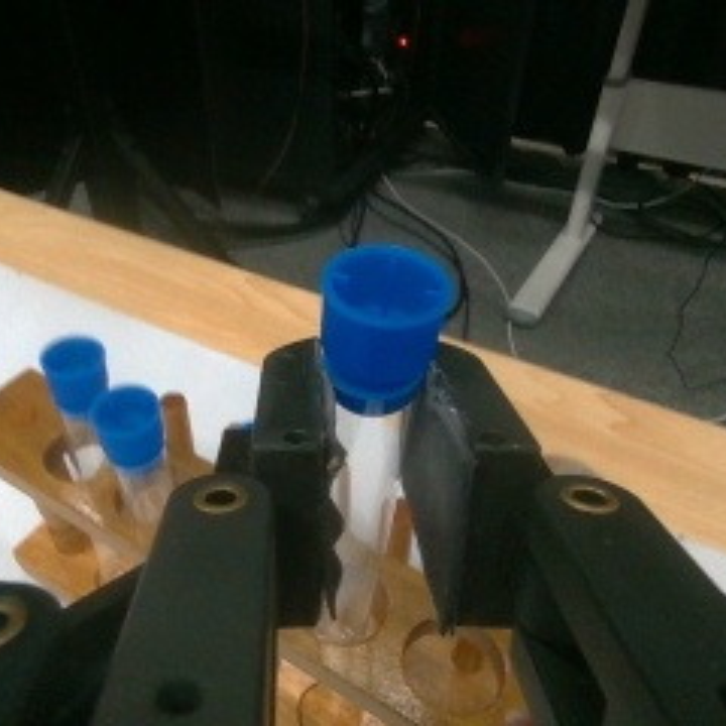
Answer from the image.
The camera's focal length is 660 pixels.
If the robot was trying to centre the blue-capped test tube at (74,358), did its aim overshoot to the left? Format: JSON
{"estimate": "no"}
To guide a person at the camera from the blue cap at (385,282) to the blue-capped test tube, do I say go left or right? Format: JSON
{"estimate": "left"}
